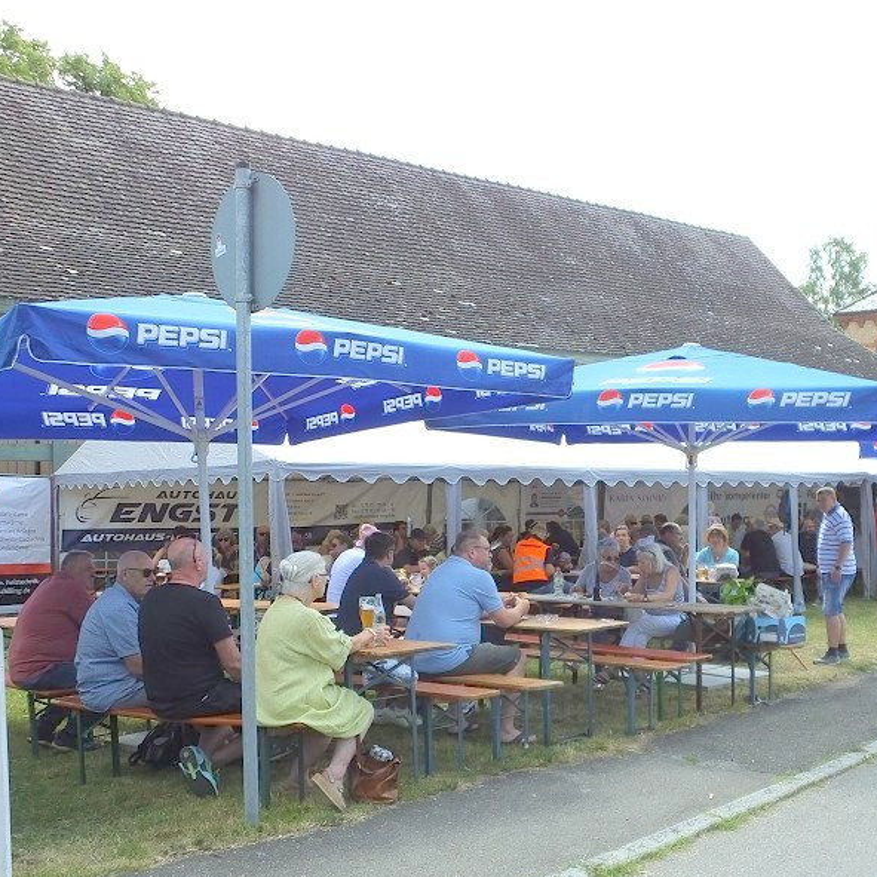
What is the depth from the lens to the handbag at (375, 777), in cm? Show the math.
Edge pixels: (374, 743), (374, 803)
True size across the view ≈ 32.8 cm
Size in pixels = 803 − 743 = 60 px
Focal length ≈ 1210 px
Depth = focal length × true size ÷ size in pixels = 1210 × 32.8 ÷ 60 = 661.5 cm
